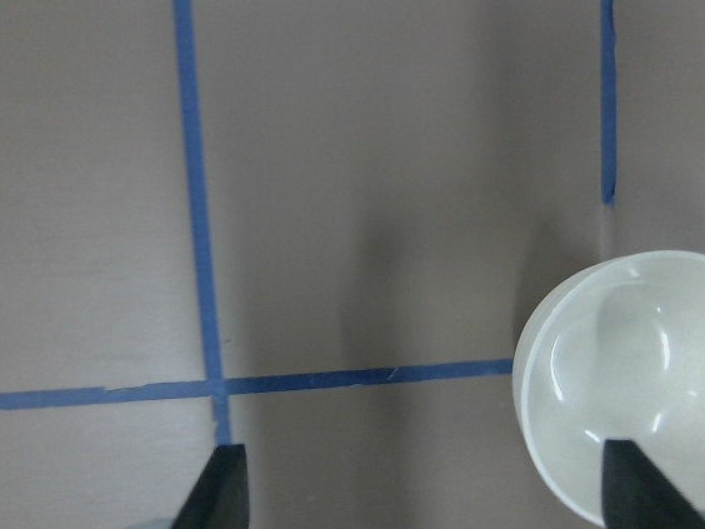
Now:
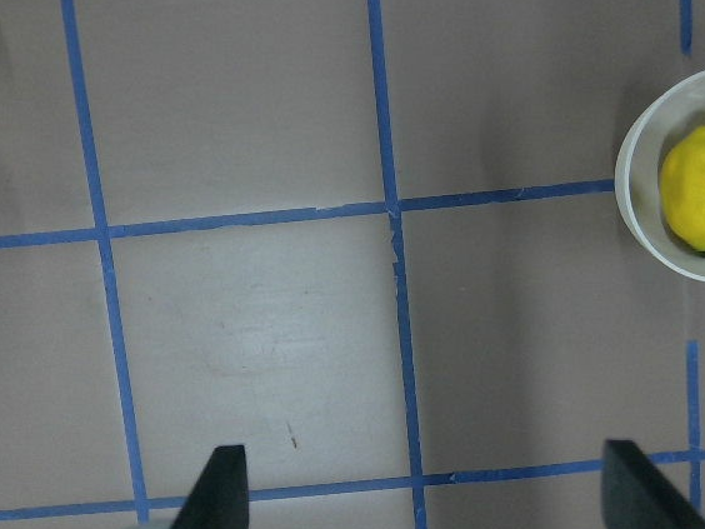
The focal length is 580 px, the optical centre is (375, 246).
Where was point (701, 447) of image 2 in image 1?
out of view
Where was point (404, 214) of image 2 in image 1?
[232, 399]
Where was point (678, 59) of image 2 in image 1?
[598, 211]
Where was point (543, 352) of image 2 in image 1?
out of view
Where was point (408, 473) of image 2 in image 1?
out of view
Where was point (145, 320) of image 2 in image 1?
out of view
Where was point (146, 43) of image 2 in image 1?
out of view
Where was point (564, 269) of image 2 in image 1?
[447, 473]
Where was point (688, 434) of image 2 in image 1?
out of view
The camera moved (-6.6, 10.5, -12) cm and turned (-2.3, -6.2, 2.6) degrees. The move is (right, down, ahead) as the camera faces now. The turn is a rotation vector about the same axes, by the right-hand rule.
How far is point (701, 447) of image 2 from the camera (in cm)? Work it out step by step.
Same point in image 1: out of view, so can't triangulate
Depth by eye: about 49.9 cm
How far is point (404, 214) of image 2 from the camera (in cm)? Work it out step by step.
Same point in image 1: (232, 399)
Lens distortion: small
Corrected for the turn = (232, 399) rotated by (2.3, 6.2, -2.6) degrees = (304, 376)
Parallax in y = 376 - 214 = 162 px
Pixels from centre = 376 - 246 = 130 px
Depth = (focal length * move down - pixels from centre * move ahead) / parallax = (580 * 10.5 - 130 * (-12)) / 162 = (6090 - (-1560)) / 162 = 7650 / 162 = 47.2 cm
